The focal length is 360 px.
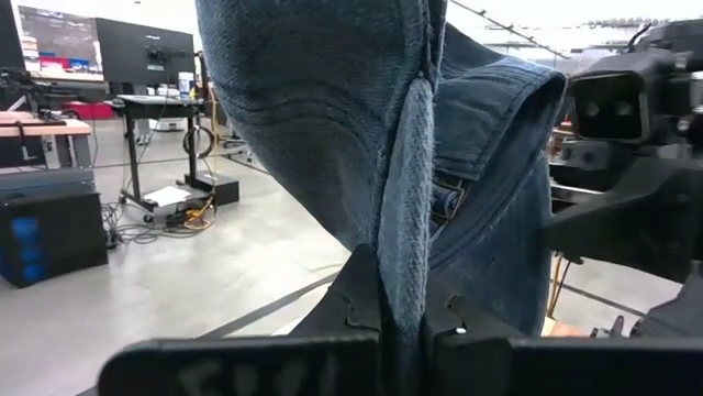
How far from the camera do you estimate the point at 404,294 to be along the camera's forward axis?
0.07 metres

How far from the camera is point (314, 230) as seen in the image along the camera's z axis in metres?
3.09

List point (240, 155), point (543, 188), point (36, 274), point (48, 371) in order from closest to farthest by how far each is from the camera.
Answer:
point (543, 188) < point (48, 371) < point (36, 274) < point (240, 155)

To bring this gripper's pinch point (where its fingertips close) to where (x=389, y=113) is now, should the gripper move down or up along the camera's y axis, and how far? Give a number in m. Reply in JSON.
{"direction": "up", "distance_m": 0.042}

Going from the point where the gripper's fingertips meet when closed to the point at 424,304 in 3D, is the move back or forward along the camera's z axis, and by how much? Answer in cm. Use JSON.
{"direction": "back", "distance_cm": 3.9}

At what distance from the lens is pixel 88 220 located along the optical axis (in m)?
2.15

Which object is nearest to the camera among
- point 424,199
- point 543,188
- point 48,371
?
point 424,199

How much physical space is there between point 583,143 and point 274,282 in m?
2.21

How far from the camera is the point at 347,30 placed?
98mm

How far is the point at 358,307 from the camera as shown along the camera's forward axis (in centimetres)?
6.8

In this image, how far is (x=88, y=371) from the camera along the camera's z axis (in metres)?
1.49

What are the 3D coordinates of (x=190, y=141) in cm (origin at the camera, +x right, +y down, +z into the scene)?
(-149.8, -54.6, 323.3)

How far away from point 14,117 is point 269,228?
5.888ft

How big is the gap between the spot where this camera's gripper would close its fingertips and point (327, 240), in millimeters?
2837

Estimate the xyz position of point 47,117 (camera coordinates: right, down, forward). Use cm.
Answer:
(-203.3, -55.6, 233.0)

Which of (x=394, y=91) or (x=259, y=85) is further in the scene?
(x=259, y=85)

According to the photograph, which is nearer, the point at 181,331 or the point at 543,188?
the point at 543,188

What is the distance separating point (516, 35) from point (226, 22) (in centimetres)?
484.6

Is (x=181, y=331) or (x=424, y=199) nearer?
(x=424, y=199)

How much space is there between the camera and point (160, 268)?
2288 mm

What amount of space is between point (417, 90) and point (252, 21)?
0.06m

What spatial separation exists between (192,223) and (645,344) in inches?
128.85

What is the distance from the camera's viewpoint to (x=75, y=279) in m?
2.08

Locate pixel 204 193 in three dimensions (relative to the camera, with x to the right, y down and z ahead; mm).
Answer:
(-1381, -75, 3269)

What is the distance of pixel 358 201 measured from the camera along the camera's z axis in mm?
115

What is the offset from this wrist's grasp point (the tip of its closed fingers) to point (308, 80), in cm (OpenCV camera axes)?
(-2.5, -5.6, 0.0)

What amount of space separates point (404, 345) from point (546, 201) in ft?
0.43
